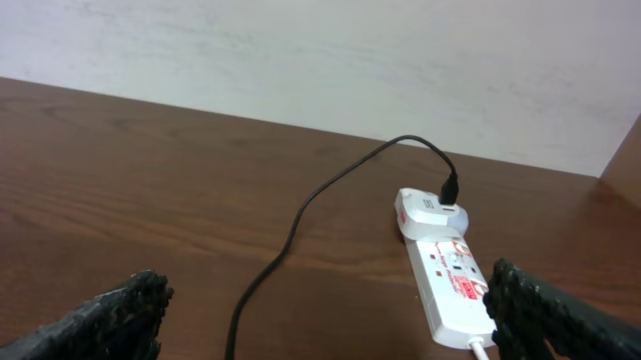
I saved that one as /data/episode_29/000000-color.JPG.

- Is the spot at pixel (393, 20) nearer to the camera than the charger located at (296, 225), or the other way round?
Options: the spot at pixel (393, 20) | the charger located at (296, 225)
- the charger located at (296, 225)
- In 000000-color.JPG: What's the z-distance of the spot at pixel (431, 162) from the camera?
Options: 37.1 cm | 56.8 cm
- 56.8 cm
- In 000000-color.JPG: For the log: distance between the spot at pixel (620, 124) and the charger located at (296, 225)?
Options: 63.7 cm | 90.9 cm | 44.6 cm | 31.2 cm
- 63.7 cm
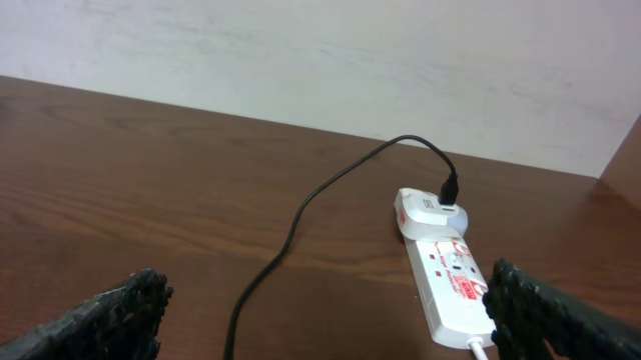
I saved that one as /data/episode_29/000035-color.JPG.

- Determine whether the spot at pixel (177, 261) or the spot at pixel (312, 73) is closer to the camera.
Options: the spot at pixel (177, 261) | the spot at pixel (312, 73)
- the spot at pixel (177, 261)
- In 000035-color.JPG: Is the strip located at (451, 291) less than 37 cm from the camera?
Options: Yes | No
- Yes
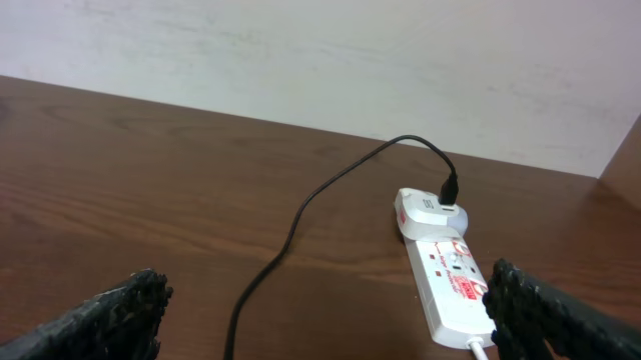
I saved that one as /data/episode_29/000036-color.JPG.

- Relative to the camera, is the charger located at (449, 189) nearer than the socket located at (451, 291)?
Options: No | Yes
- No
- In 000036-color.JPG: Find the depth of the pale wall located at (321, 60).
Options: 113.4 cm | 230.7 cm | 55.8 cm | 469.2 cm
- 55.8 cm
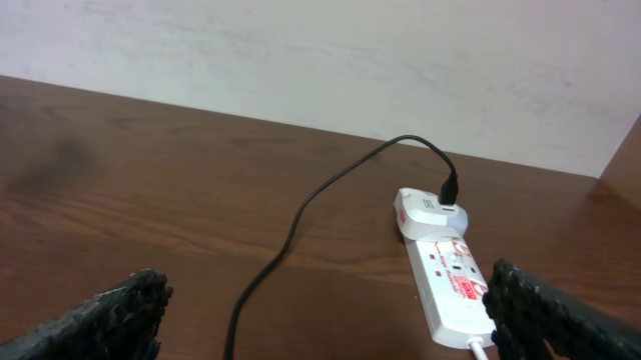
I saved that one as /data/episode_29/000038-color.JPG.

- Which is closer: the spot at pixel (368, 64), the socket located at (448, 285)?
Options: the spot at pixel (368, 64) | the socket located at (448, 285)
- the socket located at (448, 285)
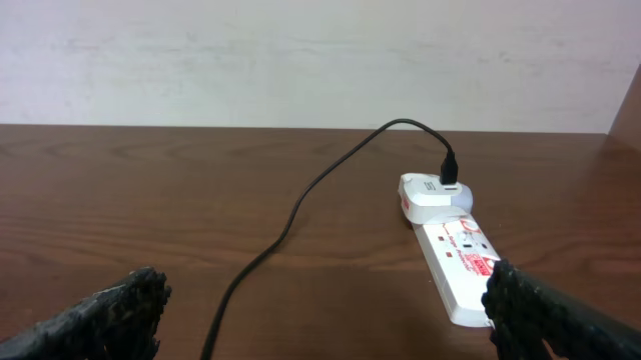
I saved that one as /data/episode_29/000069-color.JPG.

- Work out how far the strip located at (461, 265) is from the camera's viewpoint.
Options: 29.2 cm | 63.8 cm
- 29.2 cm
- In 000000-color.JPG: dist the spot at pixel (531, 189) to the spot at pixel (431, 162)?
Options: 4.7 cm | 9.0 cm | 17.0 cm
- 17.0 cm
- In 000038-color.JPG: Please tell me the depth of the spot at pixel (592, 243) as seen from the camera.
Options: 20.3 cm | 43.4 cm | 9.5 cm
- 43.4 cm
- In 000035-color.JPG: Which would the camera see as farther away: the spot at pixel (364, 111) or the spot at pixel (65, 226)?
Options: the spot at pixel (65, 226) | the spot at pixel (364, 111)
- the spot at pixel (364, 111)
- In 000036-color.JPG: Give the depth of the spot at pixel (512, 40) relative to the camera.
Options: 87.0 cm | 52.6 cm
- 52.6 cm
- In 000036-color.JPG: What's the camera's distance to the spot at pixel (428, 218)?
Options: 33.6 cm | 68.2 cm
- 33.6 cm
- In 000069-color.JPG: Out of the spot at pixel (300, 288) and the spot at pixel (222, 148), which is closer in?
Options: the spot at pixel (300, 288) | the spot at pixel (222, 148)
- the spot at pixel (300, 288)
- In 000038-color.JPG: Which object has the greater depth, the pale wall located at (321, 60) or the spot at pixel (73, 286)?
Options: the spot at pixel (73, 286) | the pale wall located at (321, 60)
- the pale wall located at (321, 60)
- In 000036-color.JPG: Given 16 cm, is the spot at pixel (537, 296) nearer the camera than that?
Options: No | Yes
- Yes
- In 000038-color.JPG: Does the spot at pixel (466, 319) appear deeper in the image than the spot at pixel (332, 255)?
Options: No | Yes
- No
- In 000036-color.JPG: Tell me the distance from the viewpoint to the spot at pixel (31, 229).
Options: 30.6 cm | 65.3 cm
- 30.6 cm
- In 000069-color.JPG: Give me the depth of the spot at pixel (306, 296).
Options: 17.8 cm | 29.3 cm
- 29.3 cm
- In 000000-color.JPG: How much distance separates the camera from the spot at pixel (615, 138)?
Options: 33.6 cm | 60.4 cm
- 60.4 cm
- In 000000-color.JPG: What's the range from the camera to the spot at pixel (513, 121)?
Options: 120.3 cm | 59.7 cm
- 59.7 cm
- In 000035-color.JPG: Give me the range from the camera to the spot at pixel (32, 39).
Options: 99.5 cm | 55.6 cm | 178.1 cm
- 55.6 cm
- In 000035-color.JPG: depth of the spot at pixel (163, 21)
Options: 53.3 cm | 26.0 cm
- 53.3 cm
